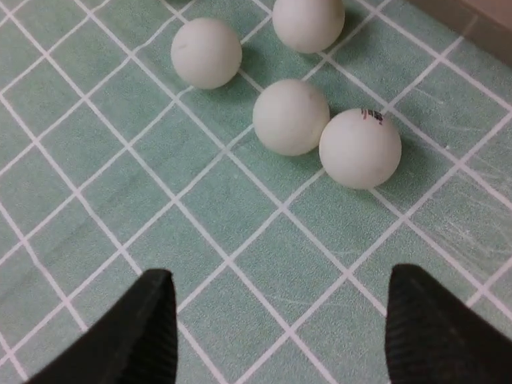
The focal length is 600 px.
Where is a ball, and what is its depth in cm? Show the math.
Location: (291, 107)
Edges: (273, 151), (306, 83)
Span in the image = √((306 − 273)² + (151 − 83)²) = 76 px
Real span ≈ 3.9 cm
Depth = focal length × real span / span in the image = 600 × 3.9 / 76 = 30.8 cm
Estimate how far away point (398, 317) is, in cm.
10.5
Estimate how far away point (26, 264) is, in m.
0.338
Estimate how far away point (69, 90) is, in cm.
37.8
